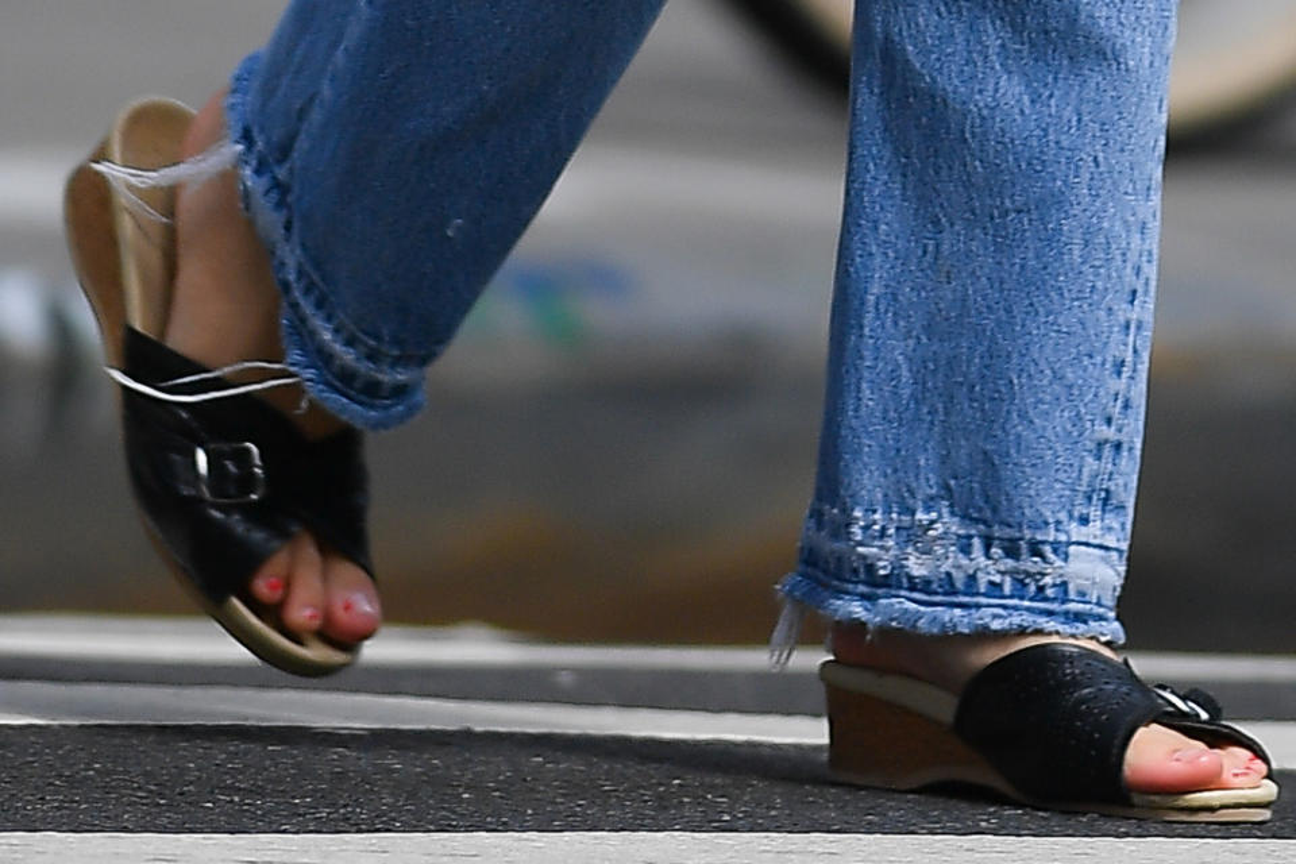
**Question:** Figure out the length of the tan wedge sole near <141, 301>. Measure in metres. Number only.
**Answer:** 0.25

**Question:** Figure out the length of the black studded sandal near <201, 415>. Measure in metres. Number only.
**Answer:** 0.26

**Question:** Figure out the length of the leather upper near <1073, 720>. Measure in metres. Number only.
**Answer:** 0.13

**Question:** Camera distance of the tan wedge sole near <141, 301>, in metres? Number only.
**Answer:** 1.87

